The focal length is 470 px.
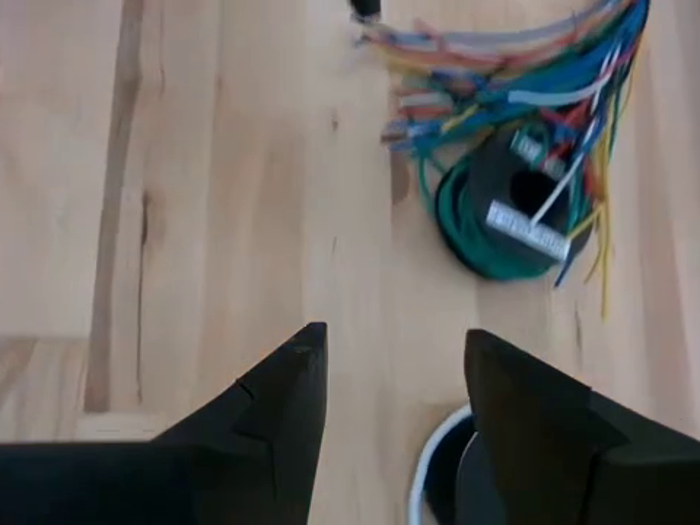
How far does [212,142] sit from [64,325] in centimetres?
10.1

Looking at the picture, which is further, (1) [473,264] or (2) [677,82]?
(2) [677,82]

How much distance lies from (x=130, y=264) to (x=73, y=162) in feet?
0.168

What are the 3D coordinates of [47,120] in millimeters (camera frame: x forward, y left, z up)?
(205, 131, 62)

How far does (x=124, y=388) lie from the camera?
19.3 cm

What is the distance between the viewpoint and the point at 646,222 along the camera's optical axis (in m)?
0.272

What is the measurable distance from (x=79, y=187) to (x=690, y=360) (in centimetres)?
32.7

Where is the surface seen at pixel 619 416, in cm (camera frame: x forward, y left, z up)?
(6.6, -3.8, -2.2)

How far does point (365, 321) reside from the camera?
8.75 inches

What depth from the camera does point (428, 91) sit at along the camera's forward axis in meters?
0.249

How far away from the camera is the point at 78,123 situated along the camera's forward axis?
20.8 cm

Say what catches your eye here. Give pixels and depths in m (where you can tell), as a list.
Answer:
- table [47, 175]: 0.201 m
- small teal-green wire coil [505, 219]

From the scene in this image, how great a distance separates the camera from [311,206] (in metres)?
0.226

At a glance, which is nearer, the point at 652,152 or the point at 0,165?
the point at 0,165

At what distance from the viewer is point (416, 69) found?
0.823 feet

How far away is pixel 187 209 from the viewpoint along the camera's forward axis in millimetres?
212

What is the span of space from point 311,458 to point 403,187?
0.568 feet

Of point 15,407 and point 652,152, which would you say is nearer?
point 15,407
